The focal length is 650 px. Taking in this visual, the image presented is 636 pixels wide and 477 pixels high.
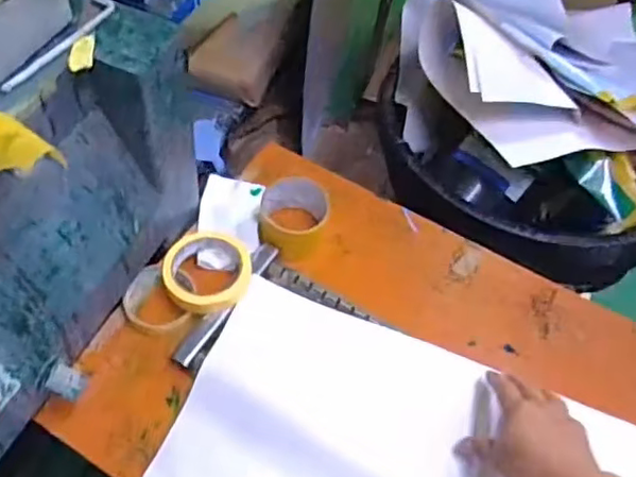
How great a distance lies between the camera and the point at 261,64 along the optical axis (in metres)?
1.592

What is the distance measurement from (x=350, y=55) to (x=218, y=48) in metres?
0.374

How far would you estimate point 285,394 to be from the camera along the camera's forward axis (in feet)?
2.227

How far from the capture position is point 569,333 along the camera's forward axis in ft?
2.591

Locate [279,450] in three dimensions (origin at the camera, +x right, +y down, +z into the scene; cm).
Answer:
(-4.0, 21.5, 65.8)

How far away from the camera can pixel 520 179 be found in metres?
1.004

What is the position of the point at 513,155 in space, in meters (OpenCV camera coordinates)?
(0.264, -0.113, 0.915)

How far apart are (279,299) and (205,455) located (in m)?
0.187

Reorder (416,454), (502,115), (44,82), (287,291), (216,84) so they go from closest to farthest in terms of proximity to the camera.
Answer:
(44,82) → (416,454) → (287,291) → (502,115) → (216,84)

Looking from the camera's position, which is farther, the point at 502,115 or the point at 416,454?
the point at 502,115

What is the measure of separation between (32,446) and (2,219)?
0.640m

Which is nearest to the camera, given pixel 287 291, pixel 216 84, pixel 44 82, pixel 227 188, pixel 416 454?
pixel 44 82

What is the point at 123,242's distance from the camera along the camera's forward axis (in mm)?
664

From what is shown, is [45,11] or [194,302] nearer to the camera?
[45,11]

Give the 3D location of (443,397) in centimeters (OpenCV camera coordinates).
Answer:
(12.8, 16.6, 69.1)

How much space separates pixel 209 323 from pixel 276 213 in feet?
0.545

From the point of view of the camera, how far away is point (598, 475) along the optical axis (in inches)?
21.03

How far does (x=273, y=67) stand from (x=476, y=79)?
2.772 ft

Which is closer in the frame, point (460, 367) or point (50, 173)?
point (50, 173)

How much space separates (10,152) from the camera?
44.7 cm

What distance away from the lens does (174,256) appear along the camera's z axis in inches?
29.23

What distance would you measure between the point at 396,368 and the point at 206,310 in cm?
21.7

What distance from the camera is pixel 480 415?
68.6cm
